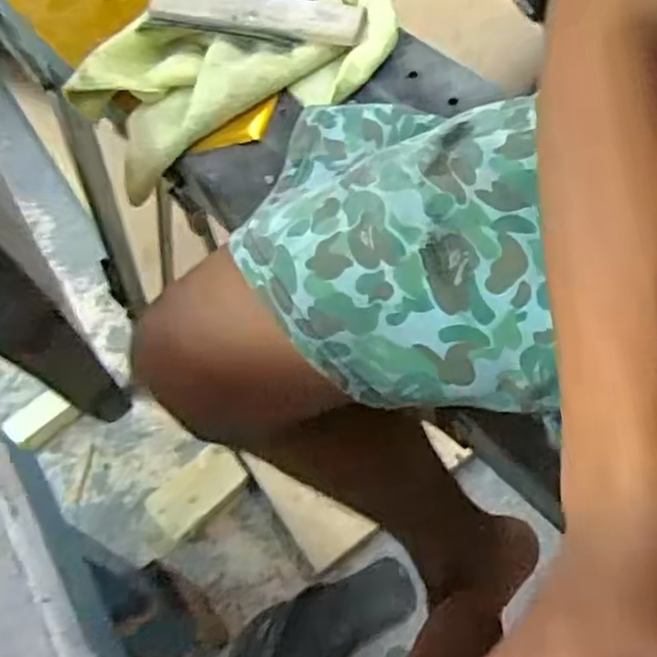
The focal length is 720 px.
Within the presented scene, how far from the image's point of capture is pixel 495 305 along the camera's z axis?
389mm

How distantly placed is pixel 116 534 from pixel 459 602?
66.0cm

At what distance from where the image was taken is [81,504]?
121.1 cm

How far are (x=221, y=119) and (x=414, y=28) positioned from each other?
1207 mm

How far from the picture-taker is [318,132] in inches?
22.28

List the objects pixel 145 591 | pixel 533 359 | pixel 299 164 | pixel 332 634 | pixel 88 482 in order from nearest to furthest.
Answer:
pixel 533 359
pixel 299 164
pixel 145 591
pixel 332 634
pixel 88 482

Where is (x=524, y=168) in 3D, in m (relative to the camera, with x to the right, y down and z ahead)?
(0.110, -0.090, 0.388)

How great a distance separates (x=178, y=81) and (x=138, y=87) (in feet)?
0.113

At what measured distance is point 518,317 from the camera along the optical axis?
0.388 metres

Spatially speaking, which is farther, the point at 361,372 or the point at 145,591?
the point at 145,591

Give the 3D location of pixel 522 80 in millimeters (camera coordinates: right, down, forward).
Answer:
(489, -623, 1717)

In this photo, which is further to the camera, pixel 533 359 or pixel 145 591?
pixel 145 591

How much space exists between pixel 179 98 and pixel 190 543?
749mm

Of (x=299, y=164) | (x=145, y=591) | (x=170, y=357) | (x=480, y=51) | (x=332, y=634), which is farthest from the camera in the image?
(x=480, y=51)

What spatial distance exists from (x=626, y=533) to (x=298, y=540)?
877mm

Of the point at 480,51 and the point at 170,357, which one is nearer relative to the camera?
the point at 170,357

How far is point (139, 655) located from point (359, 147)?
818 millimetres

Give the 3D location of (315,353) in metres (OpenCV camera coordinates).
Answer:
(-0.006, 0.013, 0.419)

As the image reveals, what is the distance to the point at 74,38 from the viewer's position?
0.725 metres

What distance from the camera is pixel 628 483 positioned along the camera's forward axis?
28.5 centimetres

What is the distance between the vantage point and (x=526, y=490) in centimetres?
46.4

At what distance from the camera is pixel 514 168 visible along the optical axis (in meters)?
0.389

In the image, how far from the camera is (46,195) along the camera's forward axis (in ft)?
5.199
